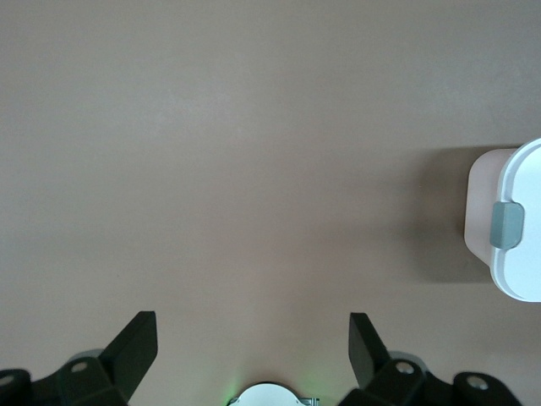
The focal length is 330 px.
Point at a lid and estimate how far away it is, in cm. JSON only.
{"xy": [516, 233], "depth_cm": 44.3}
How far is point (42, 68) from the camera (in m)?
0.584
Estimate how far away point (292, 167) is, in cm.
59.7
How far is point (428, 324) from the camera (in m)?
0.643
